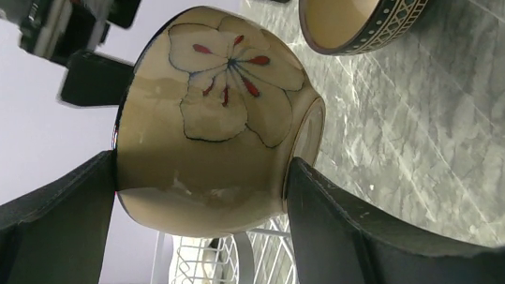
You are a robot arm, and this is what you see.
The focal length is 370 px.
Quick one: is the beige bowl seen at (222, 106) under 3 centimeters wide? Write 1 for yes and 0 for no.
0
How far is the beige bowl seen at (222, 106) from where the picture was taken? Reply in plain English.
Approximately 13.0 centimeters.
